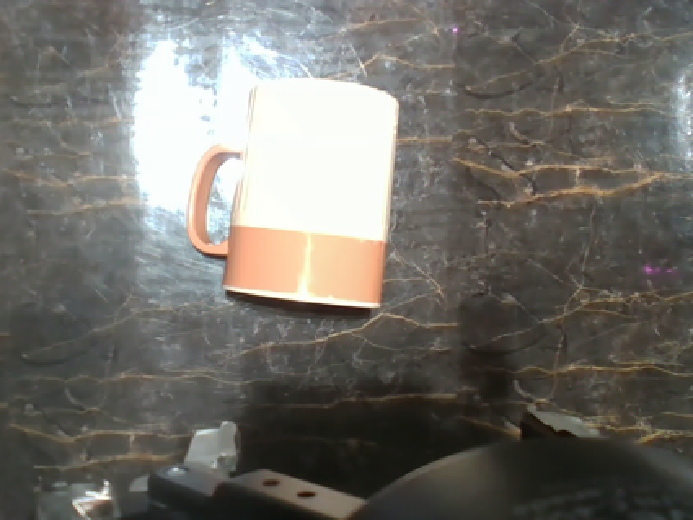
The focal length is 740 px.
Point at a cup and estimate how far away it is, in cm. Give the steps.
Pixel: (305, 194)
Opposite edges: (279, 299), (303, 79)
Size in pixels = sqrt((303 - 279)^2 + (299 - 79)^2) = 221 px
Physical size: about 10.6 cm
Distance from the camera = focal length * physical size / size in pixels = 740 * 10.6 / 221 = 35.5 cm
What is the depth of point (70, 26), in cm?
42.1
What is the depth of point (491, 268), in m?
0.424
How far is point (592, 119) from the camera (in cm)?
42.1
